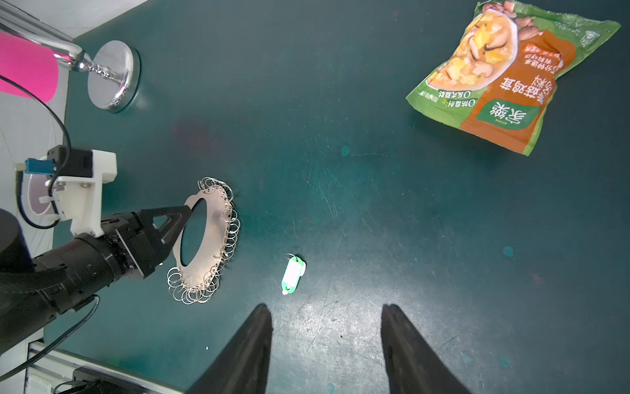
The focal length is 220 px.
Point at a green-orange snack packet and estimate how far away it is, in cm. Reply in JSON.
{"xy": [504, 78], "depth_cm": 23.3}
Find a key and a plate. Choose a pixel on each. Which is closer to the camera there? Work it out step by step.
Key: pixel (292, 274), depth ≈ 31.3 cm
Plate: pixel (215, 231), depth ≈ 36.9 cm
Depths: 31.3 < 36.9
Answer: key
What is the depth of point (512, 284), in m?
0.229
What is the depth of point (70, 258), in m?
0.209
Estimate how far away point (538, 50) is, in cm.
22.7
